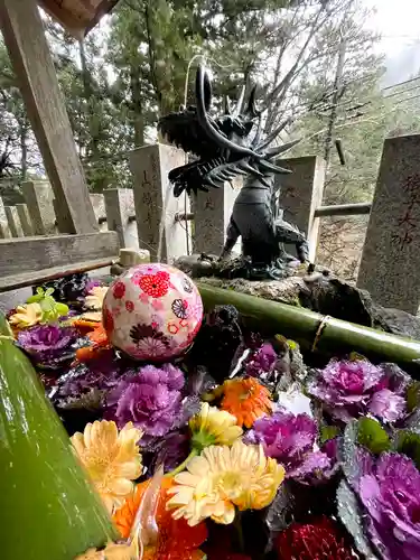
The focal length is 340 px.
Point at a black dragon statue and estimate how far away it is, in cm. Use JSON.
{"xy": [229, 162], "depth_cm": 68.5}
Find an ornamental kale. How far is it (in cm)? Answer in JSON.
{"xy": [361, 390], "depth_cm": 40.9}
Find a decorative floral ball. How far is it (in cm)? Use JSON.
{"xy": [152, 311], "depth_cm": 45.4}
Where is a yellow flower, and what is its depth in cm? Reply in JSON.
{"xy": [225, 483], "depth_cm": 30.9}
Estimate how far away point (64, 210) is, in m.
0.940
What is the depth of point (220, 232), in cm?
128.3
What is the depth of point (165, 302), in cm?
46.0
